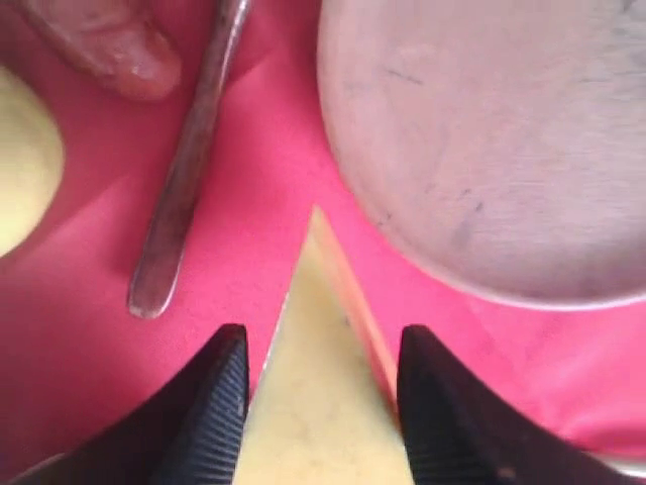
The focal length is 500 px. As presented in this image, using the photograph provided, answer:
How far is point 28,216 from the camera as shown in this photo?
0.456ft

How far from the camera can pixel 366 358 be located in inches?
4.14

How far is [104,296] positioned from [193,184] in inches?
2.26

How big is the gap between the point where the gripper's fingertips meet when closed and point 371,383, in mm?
17

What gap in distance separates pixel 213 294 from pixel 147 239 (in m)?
0.030

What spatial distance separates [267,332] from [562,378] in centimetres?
10.8

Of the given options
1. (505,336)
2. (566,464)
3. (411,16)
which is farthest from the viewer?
(505,336)

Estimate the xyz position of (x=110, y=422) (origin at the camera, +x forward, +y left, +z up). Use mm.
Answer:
(200, 84, -80)

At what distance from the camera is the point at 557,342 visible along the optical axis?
0.582ft

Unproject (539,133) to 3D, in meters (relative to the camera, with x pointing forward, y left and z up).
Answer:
(0.148, -0.065, 0.026)

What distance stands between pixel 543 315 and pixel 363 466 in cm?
9.9

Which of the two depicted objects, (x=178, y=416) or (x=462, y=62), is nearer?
(x=178, y=416)

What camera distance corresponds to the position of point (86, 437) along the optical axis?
0.667 feet

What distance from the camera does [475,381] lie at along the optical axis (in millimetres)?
91

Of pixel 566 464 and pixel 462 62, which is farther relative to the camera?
pixel 462 62

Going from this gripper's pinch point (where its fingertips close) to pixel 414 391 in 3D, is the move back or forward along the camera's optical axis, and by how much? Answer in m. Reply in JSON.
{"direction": "back", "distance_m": 0.020}

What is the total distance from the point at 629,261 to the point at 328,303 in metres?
0.107

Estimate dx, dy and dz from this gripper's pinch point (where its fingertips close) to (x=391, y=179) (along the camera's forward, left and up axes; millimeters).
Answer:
(31, -20, 47)

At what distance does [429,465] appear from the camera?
3.56 inches

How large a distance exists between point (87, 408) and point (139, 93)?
0.430 ft

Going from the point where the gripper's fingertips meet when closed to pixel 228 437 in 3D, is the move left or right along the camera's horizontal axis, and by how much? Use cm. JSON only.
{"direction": "left", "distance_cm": 1.9}

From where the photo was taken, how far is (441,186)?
0.154m

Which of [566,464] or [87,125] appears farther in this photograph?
[87,125]

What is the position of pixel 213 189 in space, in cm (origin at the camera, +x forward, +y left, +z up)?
(16.3, 3.5, 1.1)

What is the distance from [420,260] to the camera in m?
0.156

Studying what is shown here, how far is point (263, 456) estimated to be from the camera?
0.345ft

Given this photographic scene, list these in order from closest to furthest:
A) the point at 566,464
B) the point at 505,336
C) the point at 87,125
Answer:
the point at 566,464, the point at 87,125, the point at 505,336
